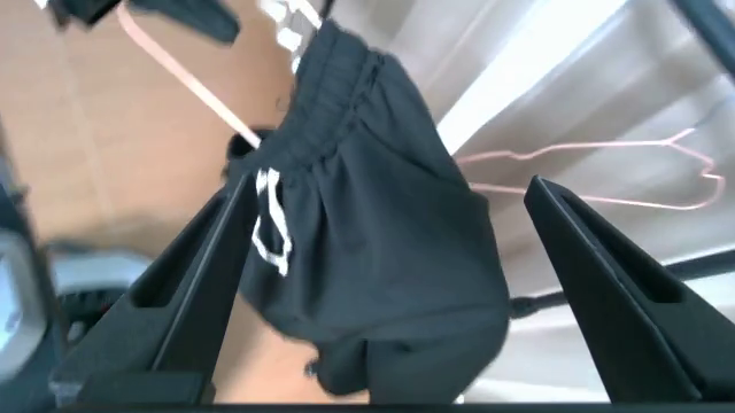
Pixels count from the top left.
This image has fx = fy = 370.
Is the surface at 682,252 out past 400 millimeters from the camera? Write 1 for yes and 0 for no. 1
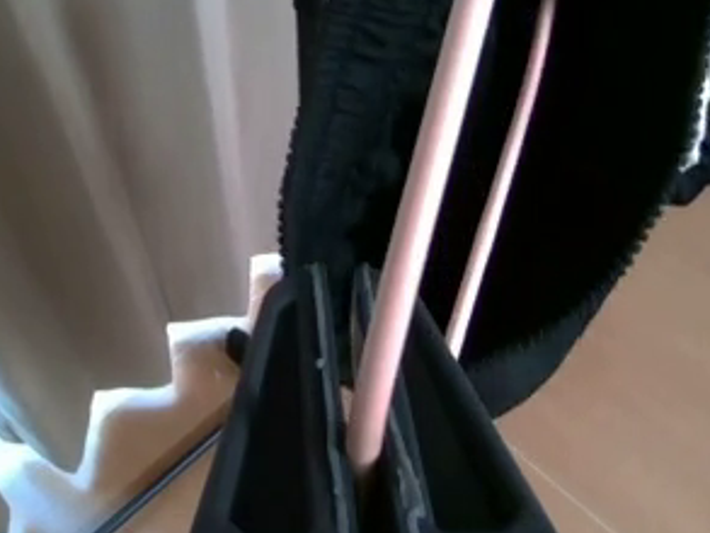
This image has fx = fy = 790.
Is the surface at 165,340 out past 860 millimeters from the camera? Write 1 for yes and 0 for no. 1
